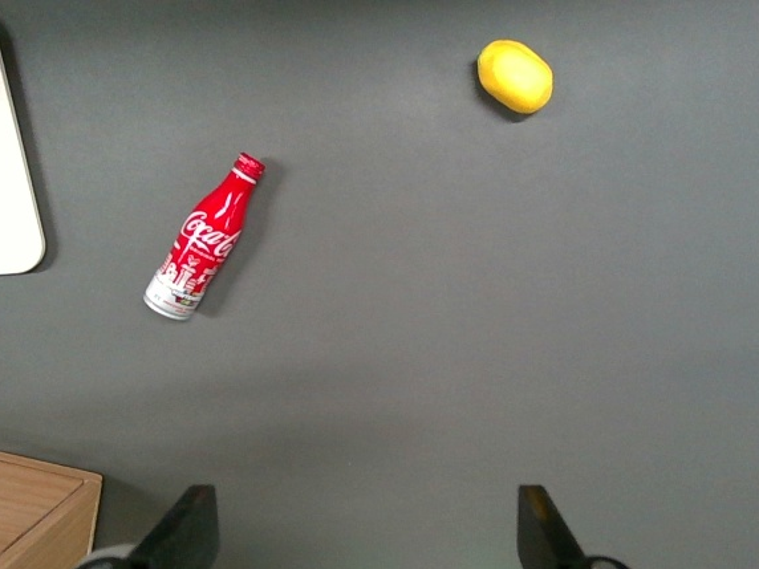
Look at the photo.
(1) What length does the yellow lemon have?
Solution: Estimated 8.3 cm.
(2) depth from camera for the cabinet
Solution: The camera is 53.2 cm from the cabinet.
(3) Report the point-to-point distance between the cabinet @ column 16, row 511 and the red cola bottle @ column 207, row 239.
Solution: That's roughly 35.0 cm.
